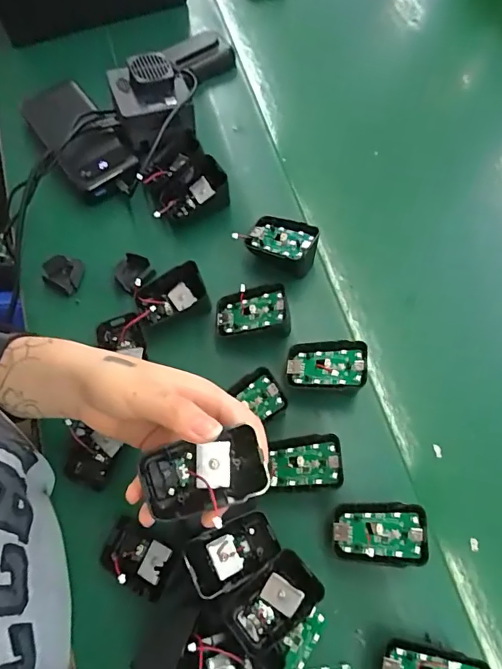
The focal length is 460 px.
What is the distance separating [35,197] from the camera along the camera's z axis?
509 millimetres

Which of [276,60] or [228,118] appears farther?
[276,60]

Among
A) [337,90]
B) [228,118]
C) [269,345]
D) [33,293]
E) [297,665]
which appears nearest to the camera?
[297,665]

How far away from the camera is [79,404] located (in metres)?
0.306

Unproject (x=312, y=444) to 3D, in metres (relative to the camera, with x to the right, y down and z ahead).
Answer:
(0.050, 0.092, 0.356)

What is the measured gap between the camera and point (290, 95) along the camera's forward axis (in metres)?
1.373

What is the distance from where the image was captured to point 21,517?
278 mm

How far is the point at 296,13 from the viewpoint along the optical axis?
1219 millimetres

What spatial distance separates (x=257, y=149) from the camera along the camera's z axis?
0.546m

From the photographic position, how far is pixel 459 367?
4.149 feet

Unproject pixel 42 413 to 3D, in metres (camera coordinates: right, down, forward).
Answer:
(-0.149, 0.061, 0.331)

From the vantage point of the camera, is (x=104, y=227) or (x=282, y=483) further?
(x=104, y=227)

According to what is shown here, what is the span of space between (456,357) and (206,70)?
999 mm

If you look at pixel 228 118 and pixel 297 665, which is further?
pixel 228 118

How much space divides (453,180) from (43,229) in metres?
1.070

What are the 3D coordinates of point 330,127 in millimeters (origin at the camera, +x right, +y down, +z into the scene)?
(238, -581, 1388)

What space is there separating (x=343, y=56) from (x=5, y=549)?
4.260 feet

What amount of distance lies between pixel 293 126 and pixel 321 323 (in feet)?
3.745

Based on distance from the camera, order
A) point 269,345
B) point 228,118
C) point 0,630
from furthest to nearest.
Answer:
point 228,118, point 269,345, point 0,630

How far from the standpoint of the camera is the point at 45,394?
0.319 meters

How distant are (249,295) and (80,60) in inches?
16.55

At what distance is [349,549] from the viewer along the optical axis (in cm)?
32.8

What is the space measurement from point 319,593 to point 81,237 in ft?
1.342
